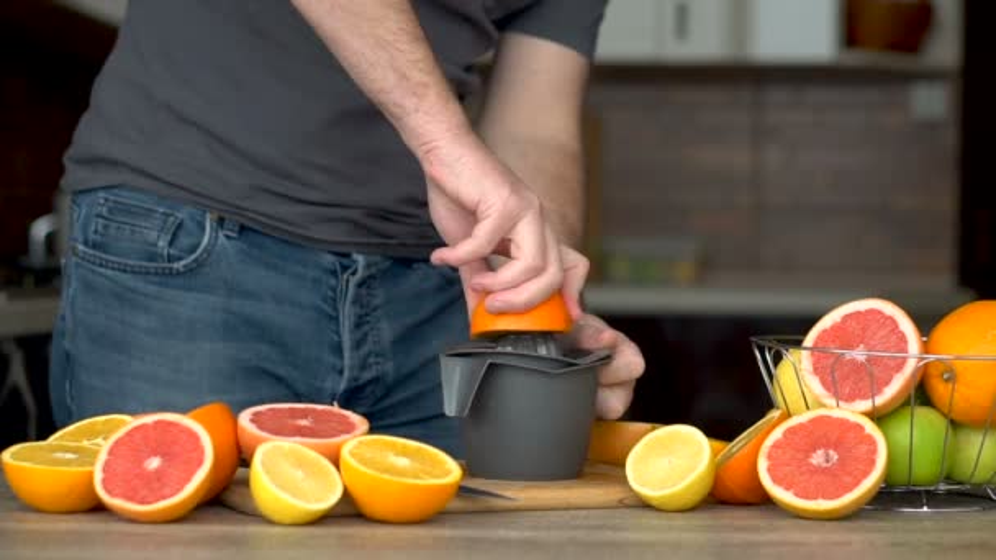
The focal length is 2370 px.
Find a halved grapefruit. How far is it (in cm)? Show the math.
Pixel: (300, 426)
Endpoints: (238, 426), (369, 428)
Size in pixels = √((369 - 238)² + (428 - 426)²) = 131 px
Actual size ≈ 10.1 cm
Depth = focal length · actual size / size in pixels = 2370 · 10.1 / 131 = 182.7 cm
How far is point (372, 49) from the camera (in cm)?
191.8
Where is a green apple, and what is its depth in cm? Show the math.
Pixel: (916, 446)
Endpoints: (913, 406), (919, 485)
Size in pixels = √((919 - 913)² + (485 - 406)²) = 79 px
Actual size ≈ 5.8 cm
Depth = focal length · actual size / size in pixels = 2370 · 5.8 / 79 = 174.0 cm
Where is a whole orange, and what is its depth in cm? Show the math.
Pixel: (964, 375)
Endpoints: (959, 421), (970, 302)
Size in pixels = √((970 - 959)² + (421 - 302)²) = 120 px
Actual size ≈ 8.9 cm
Depth = focal length · actual size / size in pixels = 2370 · 8.9 / 120 = 175.8 cm
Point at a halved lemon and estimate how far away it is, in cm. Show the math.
Pixel: (292, 483)
Endpoints: (251, 464), (336, 503)
Size in pixels = √((336 - 251)² + (503 - 464)²) = 94 px
Actual size ≈ 6.6 cm
Depth = focal length · actual size / size in pixels = 2370 · 6.6 / 94 = 166.4 cm
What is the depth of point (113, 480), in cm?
169.0
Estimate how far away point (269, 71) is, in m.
2.253
